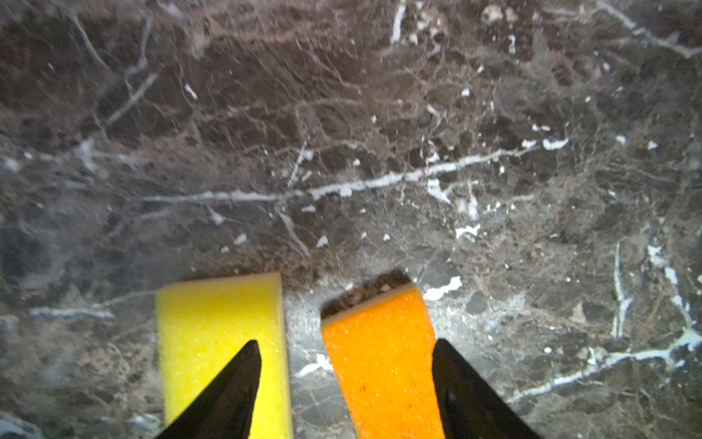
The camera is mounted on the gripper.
If you edit the photo so the loose orange sponge @ (379, 361) and the loose yellow sponge @ (212, 326) trade places, would the loose orange sponge @ (379, 361) then be on the right or left of the loose yellow sponge @ (212, 326)?

left

To move the view from the loose yellow sponge @ (212, 326) over to the loose orange sponge @ (379, 361), should the frame pan left or right?

right

